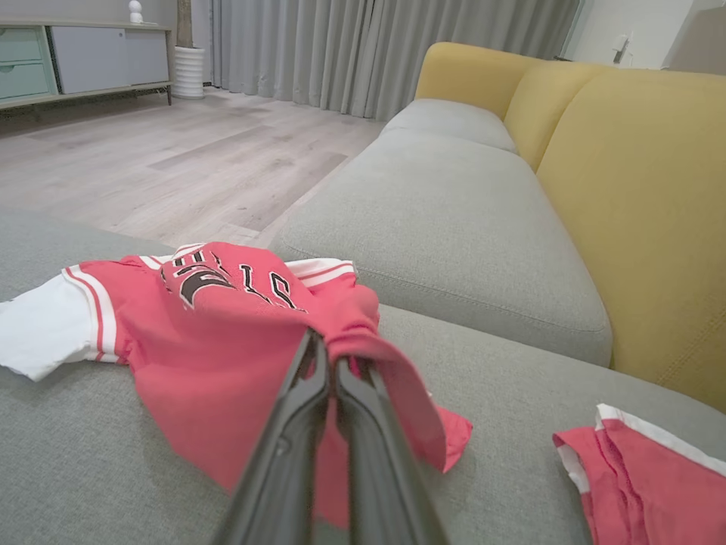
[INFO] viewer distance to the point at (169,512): 190 millimeters.
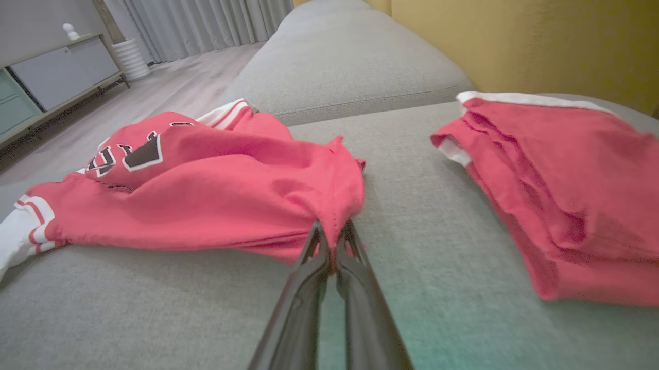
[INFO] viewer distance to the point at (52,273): 186 millimeters.
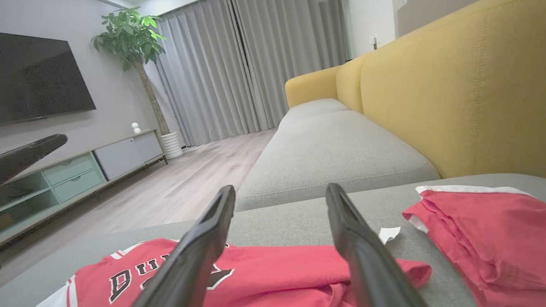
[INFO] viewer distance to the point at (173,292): 59 millimeters.
